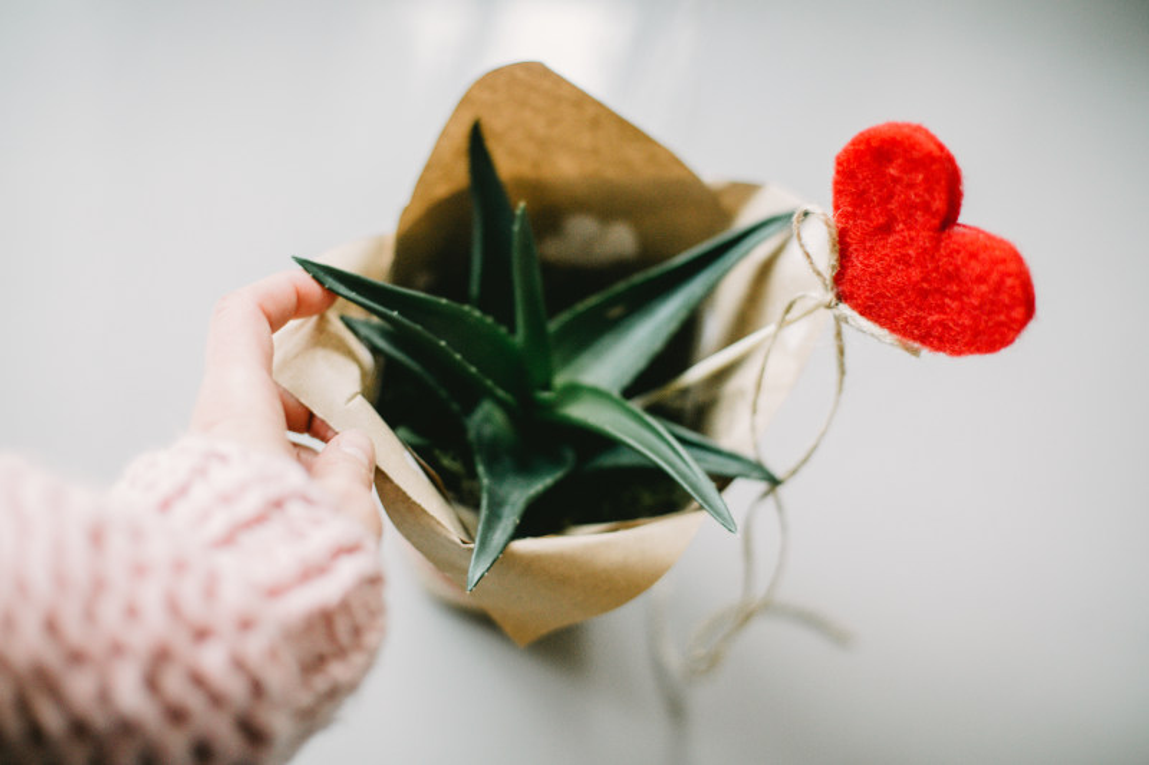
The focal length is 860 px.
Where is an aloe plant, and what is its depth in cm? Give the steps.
Pixel: (547, 365)
Edges: (298, 261), (771, 477)
Size in the image = √((771 − 298)² + (477 − 261)²) = 520 px
True size ≈ 17.2 cm
Depth = focal length × true size / size in the image = 860 × 17.2 / 520 = 28.4 cm
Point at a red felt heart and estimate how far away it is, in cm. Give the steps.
Pixel: (922, 249)
Edges: (853, 139), (991, 352)
Size in the image = √((991 − 853)² + (352 − 139)²) = 254 px
True size ≈ 6.5 cm
Depth = focal length × true size / size in the image = 860 × 6.5 / 254 = 22.0 cm
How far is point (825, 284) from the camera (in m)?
0.241
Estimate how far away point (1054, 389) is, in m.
0.429
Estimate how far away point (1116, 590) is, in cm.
40.1
